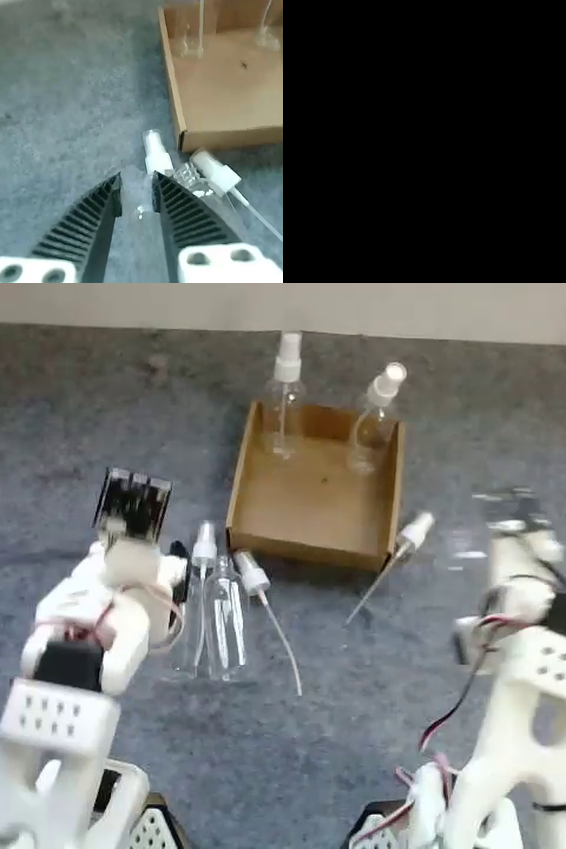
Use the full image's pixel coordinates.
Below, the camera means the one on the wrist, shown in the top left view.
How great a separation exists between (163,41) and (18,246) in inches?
8.69

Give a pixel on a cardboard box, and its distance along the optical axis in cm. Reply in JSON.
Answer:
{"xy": [242, 88], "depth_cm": 26.7}

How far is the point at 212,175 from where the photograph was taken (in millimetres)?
214

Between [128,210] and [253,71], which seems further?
[253,71]

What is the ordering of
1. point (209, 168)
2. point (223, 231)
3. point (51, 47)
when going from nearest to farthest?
1. point (223, 231)
2. point (209, 168)
3. point (51, 47)

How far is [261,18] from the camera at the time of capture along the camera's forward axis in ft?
0.950

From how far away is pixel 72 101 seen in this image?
0.278m

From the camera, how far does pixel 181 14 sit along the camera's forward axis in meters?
0.258

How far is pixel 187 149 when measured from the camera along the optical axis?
22.9 centimetres

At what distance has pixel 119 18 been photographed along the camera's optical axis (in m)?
0.330

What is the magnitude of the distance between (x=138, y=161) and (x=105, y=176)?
0.108ft

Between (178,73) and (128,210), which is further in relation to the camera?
(178,73)

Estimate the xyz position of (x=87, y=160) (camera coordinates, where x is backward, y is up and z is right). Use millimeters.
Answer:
(-247, -18, -50)

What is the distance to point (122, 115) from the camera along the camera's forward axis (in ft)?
0.870

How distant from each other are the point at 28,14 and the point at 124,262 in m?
0.324

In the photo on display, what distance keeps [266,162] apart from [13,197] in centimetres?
22.5

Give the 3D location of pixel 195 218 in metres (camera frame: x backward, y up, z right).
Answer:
(-0.098, -0.028, 0.020)

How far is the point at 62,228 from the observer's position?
0.094 metres
